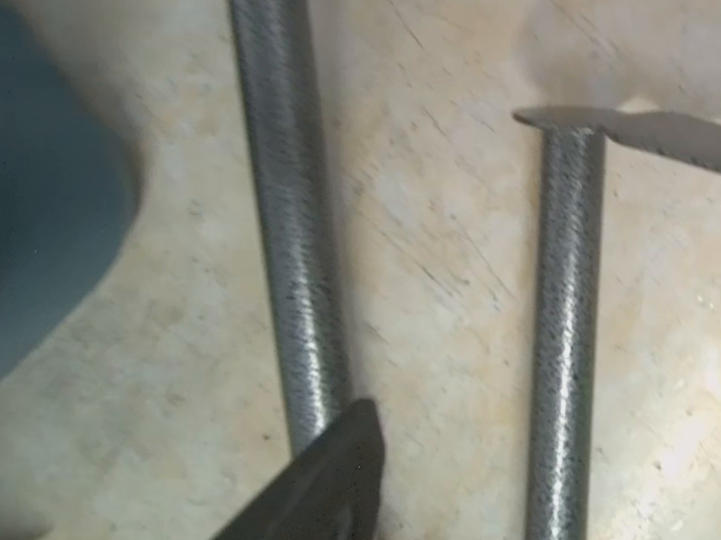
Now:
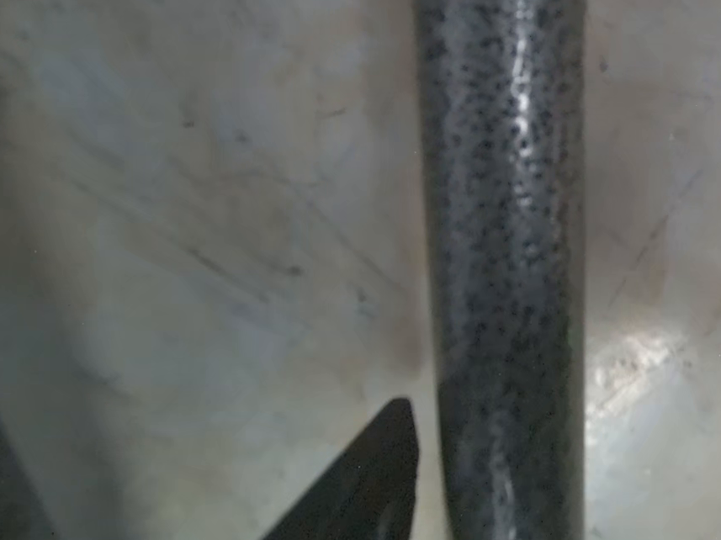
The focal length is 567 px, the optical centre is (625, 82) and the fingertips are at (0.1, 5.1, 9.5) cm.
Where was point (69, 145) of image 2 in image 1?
[382, 214]
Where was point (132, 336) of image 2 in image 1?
[390, 307]
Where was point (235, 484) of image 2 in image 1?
[422, 393]
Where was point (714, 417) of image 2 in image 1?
[665, 386]
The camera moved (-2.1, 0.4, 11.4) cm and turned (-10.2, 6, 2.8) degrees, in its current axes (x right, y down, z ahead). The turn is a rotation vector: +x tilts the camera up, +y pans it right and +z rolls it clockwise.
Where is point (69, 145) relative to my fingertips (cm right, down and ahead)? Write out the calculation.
Match in image 1: (382, 214)
Lens distortion: small
Corrected for the turn = (382, 214) rotated by (10.2, -6, -2.8) degrees = (321, 128)
Disparity in x = 321 - 69 = 252 px
Pixels from centre = 321 - 625 = -304 px
Depth = (focal length × move right - pixels from centre × move ahead) / disparity = (567 × (-2.1) - (-304) × 11.4) / 252 = (-1190.7 - (-3465.6)) / 252 = 2274.9 / 252 = 9.0 cm
Right of the camera = (x - centre x) × depth / focal length = (69 - 625) × 9.0 / 567 = -8.8 cm
Down from the camera = (y - centre y) × depth / focal length = (145 - 82) × 9.0 / 567 = 1.0 cm
From the fingertips = (right, down, depth) - fingertips = (-8.8, 1.0, 9.0) - (0.1, 5.1, 9.5) = (-8.9, -4.1, -0.5) cm
Is that point where the fingertips would close? no
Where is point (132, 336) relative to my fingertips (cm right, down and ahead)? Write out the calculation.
Match in image 1: (390, 307)
Lens distortion: small
Corrected for the turn = (390, 307) rotated by (10.2, -6, -2.8) degrees = (341, 217)
Disparity in x = 341 - 132 = 209 px
Pixels from centre = 341 - 625 = -284 px
Depth = (focal length × move right - pixels from centre × move ahead) / disparity = (567 × (-2.1) - (-284) × 11.4) / 209 = (-1190.7 - (-3237.6)) / 209 = 2046.9 / 209 = 9.8 cm
Right of the camera ≈ -8.6 cm
Down from the camera ≈ 4.1 cm
From the fingertips = (right, down, depth) - fingertips = (-8.6, 4.1, 9.8) - (0.1, 5.1, 9.5) = (-8.7, -1.0, 0.3) cm
Is that point where the fingertips would close? no
